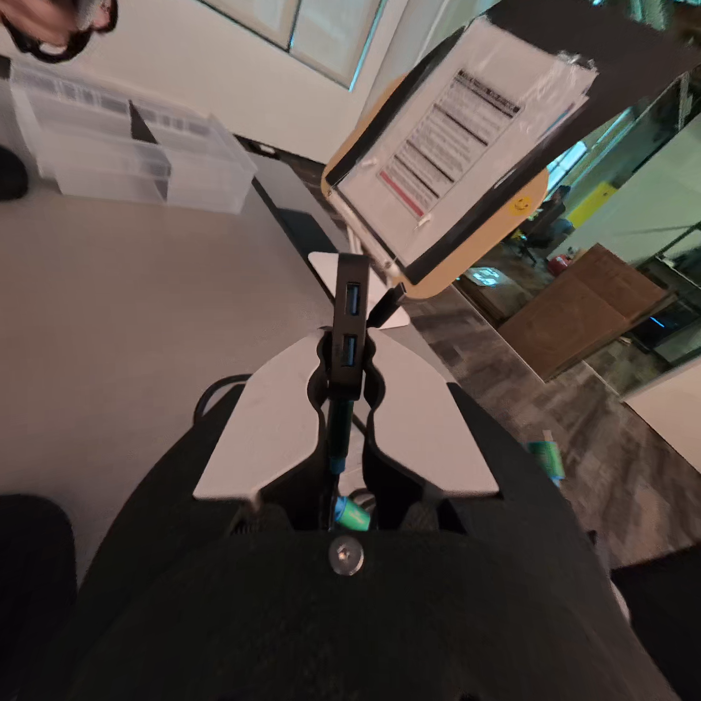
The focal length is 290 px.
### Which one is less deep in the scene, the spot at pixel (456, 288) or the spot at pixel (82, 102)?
It looks like the spot at pixel (82, 102) is nearer.

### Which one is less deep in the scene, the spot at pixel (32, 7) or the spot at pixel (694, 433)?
It looks like the spot at pixel (32, 7) is nearer.

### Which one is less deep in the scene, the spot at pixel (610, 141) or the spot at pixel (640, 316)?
It looks like the spot at pixel (640, 316) is nearer.

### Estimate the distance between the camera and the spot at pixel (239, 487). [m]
Close to 0.06m.

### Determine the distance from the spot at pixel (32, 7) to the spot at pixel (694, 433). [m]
roughly 4.43m

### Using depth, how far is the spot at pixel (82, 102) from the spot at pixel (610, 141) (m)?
Roughly 7.31m.

